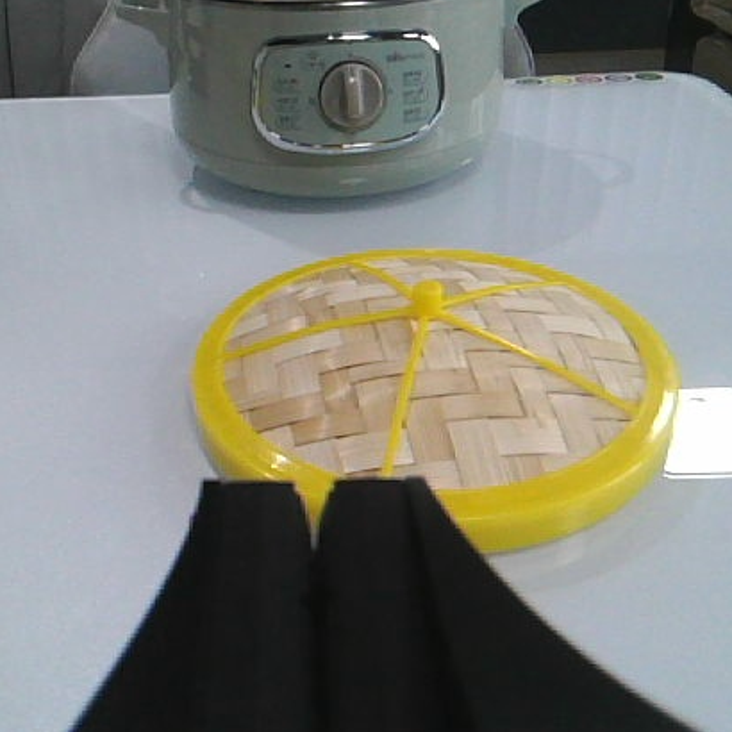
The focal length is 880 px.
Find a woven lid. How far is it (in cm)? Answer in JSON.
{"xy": [495, 377], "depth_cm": 37.1}
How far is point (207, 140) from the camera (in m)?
0.597
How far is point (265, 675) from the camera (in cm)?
7.8
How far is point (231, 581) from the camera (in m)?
0.091
